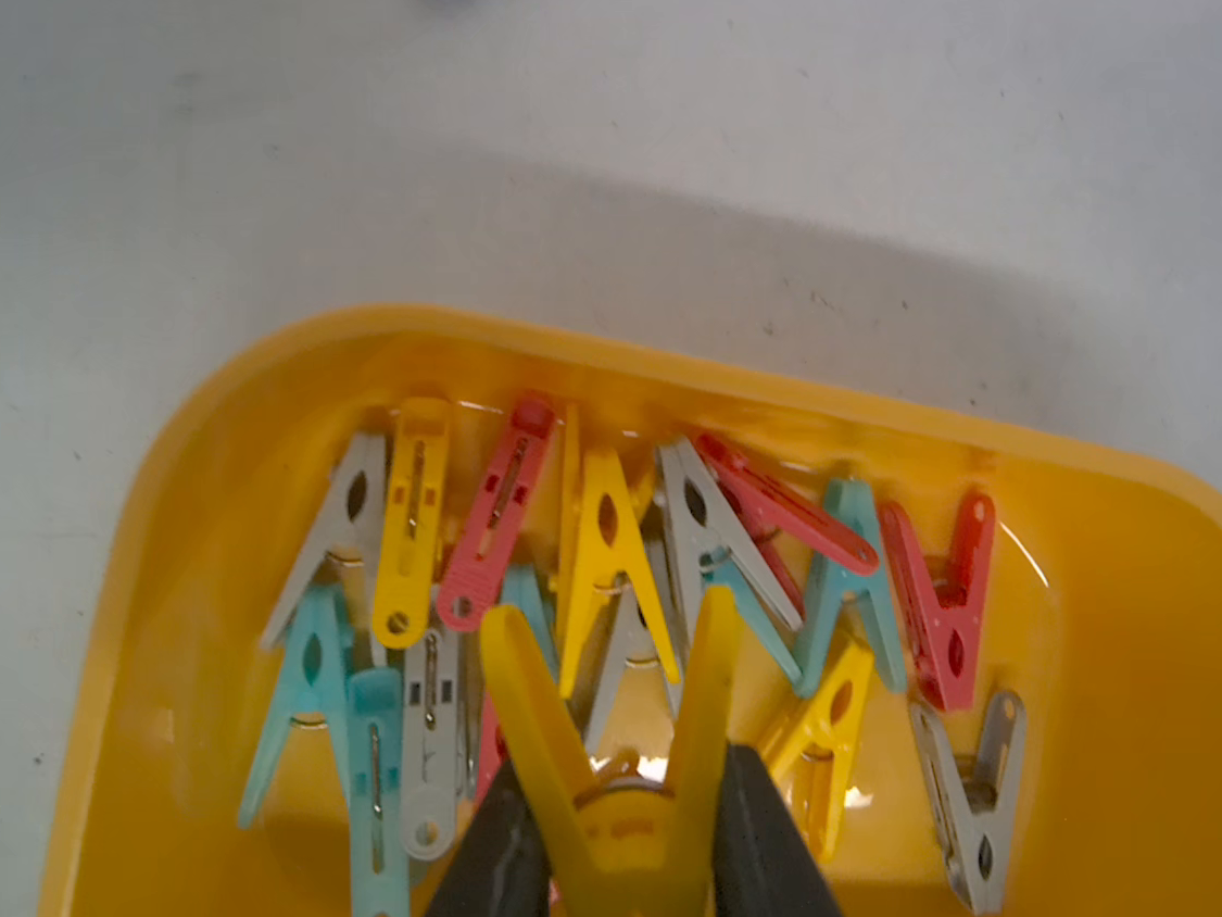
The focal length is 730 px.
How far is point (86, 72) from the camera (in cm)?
18.4
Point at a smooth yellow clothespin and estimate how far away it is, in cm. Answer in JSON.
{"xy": [817, 735], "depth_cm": 18.8}
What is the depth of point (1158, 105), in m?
0.22
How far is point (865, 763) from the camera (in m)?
0.20
